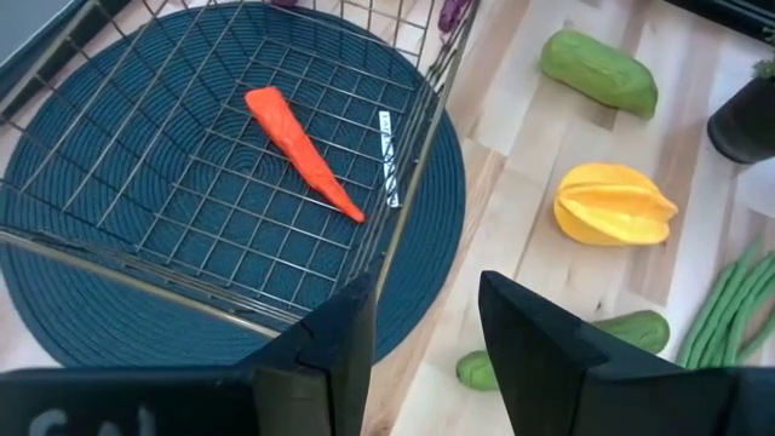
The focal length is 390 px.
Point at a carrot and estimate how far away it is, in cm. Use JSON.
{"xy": [268, 104], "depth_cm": 32.3}
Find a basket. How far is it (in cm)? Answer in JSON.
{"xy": [151, 211], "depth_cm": 31.7}
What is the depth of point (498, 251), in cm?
34.2
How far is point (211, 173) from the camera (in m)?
0.34
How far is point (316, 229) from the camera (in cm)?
32.8
